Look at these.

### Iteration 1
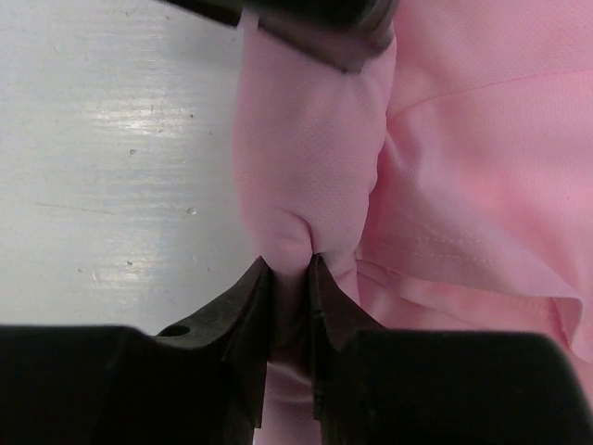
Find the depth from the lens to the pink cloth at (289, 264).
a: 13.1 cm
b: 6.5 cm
a

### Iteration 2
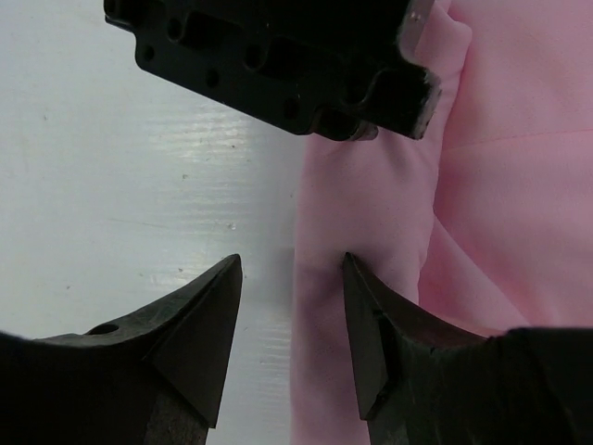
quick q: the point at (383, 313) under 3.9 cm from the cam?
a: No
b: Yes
a
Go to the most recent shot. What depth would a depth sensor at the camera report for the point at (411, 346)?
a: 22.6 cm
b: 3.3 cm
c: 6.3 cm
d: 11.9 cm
c
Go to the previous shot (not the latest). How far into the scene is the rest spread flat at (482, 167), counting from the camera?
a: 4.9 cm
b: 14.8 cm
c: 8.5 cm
b

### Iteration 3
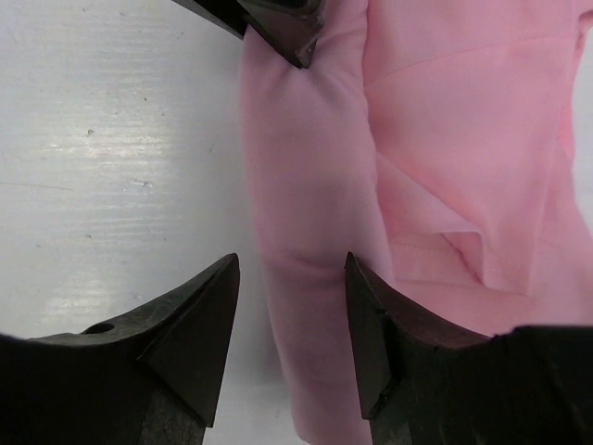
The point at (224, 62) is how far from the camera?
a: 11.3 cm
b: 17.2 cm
b
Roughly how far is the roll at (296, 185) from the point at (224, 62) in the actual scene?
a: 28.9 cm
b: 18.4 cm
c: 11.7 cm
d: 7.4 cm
d
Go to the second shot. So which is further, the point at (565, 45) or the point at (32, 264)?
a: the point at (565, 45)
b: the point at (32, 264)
b
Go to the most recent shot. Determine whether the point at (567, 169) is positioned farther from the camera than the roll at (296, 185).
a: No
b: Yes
b
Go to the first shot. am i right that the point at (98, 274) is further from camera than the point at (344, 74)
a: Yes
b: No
a
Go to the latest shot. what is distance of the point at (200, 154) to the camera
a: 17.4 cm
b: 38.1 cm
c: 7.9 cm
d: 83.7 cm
a
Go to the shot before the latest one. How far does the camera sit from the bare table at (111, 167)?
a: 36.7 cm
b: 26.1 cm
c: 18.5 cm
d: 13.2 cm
c
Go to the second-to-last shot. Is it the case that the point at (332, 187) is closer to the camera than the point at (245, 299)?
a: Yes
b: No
a
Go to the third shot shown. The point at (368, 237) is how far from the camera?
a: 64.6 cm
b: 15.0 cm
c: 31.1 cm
b
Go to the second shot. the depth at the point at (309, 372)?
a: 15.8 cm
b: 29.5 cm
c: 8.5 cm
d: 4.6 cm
a
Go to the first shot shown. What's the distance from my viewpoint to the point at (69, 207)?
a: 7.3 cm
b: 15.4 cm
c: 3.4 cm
b
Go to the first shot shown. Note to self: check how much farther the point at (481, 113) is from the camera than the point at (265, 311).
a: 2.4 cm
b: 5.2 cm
a
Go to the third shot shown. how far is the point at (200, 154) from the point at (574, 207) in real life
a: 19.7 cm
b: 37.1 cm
a
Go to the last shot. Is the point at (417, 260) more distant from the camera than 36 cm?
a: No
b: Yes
a
